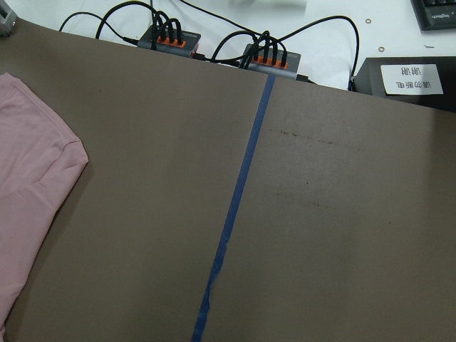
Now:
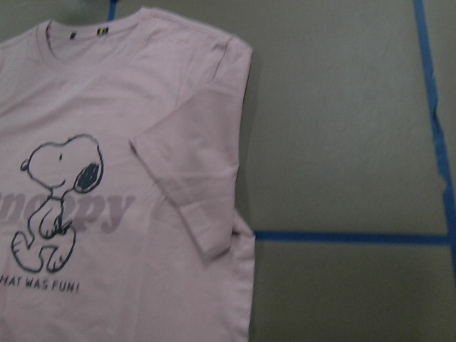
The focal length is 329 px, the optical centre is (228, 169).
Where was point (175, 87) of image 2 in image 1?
[2, 175]
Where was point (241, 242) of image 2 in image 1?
out of view
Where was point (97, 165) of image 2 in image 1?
out of view
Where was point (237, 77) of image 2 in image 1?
[61, 187]
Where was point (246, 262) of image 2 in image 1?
out of view
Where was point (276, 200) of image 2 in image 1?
[42, 332]
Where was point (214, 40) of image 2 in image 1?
[57, 136]
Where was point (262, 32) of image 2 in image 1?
[105, 145]
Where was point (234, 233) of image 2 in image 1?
out of view
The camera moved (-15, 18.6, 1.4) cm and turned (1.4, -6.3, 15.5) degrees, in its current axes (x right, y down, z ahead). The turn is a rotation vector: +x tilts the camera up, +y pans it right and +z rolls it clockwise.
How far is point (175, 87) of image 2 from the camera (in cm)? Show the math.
Same point in image 1: (2, 175)
Lens distortion: small
Without the rotation = (2, 175) rotated by (-1.4, 6.3, -15.5) degrees = (61, 234)
Parallax in y = 234 − 87 = 147 px
Pixels from centre = 234 − 169 = 65 px
Depth = (focal length × move down − pixels from centre × move ahead) ÷ parallax = (329 × 18.6 − 65 × 1.4) ÷ 147 = (6119.4 − 91) ÷ 147 = 6028.4 ÷ 147 = 41.0 cm
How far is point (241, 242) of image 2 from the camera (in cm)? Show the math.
Same point in image 1: out of view, so can't triangulate
Depth ≈ 33.2 cm
